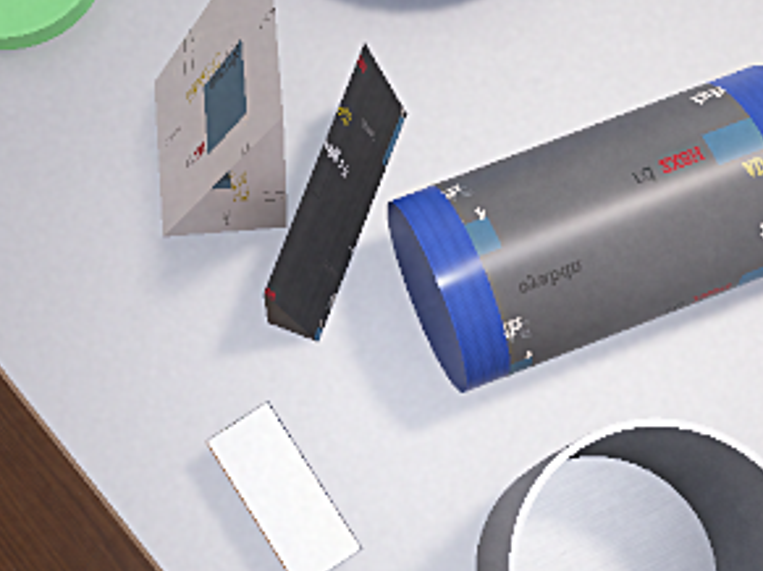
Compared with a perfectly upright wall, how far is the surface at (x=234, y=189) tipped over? 0°
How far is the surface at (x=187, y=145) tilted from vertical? 20°
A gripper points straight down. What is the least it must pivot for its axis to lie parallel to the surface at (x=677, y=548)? 90°
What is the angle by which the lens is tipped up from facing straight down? 12°
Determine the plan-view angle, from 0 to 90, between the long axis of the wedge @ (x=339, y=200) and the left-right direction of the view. 70°
